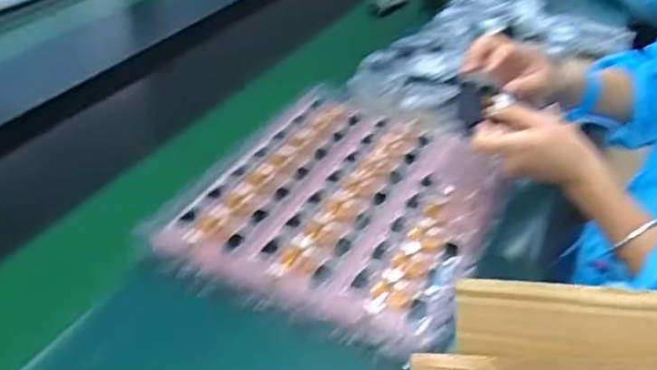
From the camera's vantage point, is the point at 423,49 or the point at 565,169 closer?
the point at 565,169

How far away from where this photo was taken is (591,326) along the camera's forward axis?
303 millimetres

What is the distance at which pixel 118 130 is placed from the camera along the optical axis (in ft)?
3.74

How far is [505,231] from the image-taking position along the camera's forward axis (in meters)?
0.69

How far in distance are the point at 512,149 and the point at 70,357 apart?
0.43 m

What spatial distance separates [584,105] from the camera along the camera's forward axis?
2.673 ft

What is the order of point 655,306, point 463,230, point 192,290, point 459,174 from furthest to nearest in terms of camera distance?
1. point 459,174
2. point 463,230
3. point 192,290
4. point 655,306

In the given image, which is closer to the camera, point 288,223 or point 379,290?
point 379,290

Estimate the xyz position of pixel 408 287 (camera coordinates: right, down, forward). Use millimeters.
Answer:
(71, 91, 585)

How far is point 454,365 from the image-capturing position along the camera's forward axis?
0.33 m

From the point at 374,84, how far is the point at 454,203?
0.960 ft

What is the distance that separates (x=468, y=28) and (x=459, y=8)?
5.41 inches

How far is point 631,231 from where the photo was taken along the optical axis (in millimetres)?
636

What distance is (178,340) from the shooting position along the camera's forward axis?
55.9 cm

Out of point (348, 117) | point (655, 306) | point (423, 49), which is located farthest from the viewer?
point (423, 49)

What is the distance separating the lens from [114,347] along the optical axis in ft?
1.75

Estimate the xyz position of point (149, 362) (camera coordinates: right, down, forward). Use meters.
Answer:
(-0.145, 0.143, 0.541)

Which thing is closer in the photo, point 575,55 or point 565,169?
point 565,169

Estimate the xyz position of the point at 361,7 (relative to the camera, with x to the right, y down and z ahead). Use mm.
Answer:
(61, -321, 1211)

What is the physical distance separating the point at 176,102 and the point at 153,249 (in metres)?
0.71

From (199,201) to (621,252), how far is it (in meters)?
0.42

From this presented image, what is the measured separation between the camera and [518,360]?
1.031ft

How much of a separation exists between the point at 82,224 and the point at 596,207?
1.788ft
